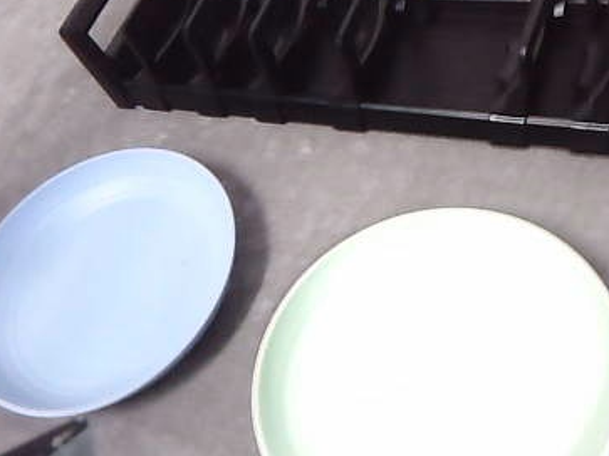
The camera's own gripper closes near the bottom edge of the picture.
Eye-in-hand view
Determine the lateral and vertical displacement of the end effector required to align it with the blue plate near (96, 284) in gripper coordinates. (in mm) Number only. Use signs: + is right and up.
[-186, -110]
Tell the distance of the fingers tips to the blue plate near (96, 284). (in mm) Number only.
431
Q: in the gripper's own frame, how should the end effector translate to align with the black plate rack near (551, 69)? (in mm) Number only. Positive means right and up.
[+119, +31]
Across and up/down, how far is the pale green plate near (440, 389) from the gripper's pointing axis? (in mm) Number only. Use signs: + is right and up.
[+40, -128]
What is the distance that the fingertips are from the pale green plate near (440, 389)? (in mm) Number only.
288
